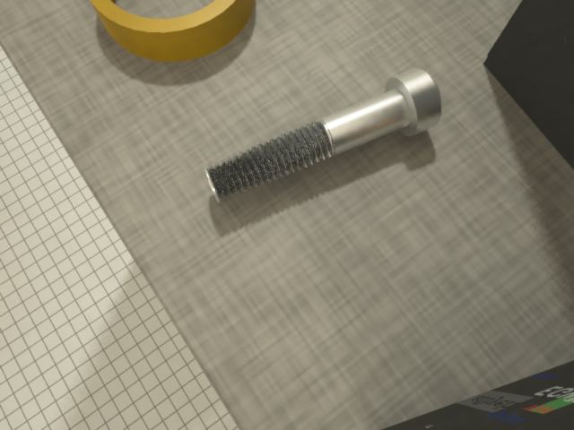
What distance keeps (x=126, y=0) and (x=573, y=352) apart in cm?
30.3

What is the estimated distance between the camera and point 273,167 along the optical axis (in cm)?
21.3

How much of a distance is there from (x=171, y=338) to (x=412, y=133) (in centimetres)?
98.7

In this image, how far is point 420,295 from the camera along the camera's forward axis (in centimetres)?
21.2

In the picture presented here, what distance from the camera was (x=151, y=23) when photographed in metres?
0.233

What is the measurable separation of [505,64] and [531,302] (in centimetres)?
12.4

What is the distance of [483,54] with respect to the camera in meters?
0.253

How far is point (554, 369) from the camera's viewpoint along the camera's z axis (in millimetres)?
196

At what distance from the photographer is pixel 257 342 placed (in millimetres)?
206

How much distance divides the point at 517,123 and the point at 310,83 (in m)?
0.113

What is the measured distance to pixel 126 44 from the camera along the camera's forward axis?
249mm

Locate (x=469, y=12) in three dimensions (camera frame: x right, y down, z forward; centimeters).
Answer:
(10.7, -11.9, 26.2)

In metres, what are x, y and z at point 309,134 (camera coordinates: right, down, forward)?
(0.011, -0.038, 0.212)

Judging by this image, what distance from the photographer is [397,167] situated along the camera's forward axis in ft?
0.761

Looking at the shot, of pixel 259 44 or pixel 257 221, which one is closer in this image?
pixel 257 221

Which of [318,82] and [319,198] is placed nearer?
[319,198]

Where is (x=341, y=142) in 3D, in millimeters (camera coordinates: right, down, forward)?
(26, -34, 213)

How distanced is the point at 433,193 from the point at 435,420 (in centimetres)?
10.6

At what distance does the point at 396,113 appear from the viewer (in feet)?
0.707

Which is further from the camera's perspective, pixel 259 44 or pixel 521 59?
pixel 259 44

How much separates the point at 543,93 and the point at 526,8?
0.042 metres
